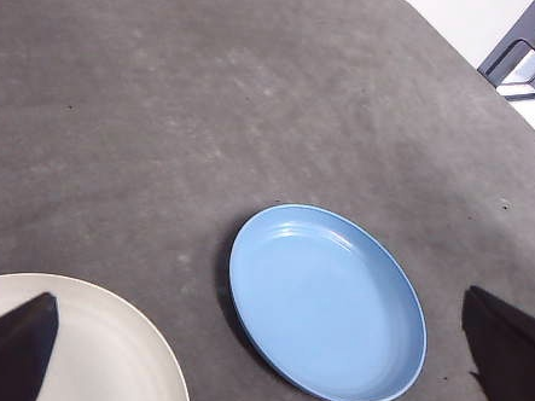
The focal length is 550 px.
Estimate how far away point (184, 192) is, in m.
0.538
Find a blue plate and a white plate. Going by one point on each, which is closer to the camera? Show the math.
Blue plate: pixel (326, 298), depth ≈ 51.6 cm
White plate: pixel (115, 391), depth ≈ 38.3 cm
Depths: 38.3 < 51.6
Closer to the camera: white plate
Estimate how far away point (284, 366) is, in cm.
44.5
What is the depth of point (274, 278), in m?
0.505
